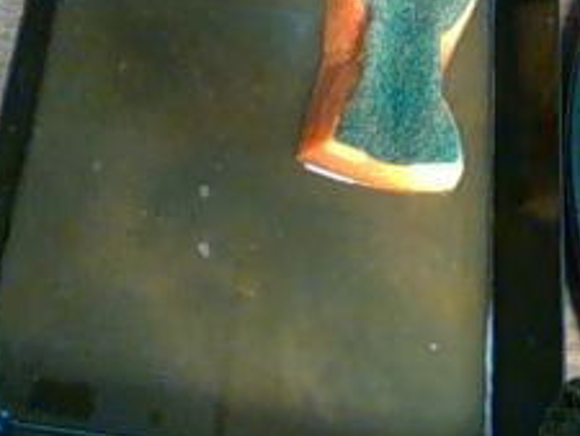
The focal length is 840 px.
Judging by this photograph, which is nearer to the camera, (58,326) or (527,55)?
(58,326)

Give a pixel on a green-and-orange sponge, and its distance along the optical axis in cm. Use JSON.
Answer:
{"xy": [398, 60], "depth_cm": 29.9}

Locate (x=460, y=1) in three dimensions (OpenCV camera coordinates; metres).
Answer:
(0.062, -0.080, 0.309)

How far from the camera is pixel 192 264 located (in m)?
0.290

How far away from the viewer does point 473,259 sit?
32.2 centimetres

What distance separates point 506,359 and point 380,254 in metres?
0.057

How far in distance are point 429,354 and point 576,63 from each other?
0.418 ft

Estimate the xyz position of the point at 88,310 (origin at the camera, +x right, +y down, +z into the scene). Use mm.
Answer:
(-67, 30, 278)

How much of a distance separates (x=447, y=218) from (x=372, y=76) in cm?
6.3

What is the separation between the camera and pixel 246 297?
29.4cm

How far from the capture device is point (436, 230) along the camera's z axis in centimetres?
32.0

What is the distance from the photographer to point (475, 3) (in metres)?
0.342

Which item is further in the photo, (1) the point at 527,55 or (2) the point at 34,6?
(1) the point at 527,55

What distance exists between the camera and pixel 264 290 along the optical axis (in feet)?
0.973

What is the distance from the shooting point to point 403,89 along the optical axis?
298mm

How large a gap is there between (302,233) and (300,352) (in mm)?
41

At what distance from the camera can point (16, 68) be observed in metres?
0.264

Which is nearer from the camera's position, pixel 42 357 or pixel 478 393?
pixel 42 357

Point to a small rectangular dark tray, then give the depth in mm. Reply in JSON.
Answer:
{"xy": [261, 125], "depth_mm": 308}
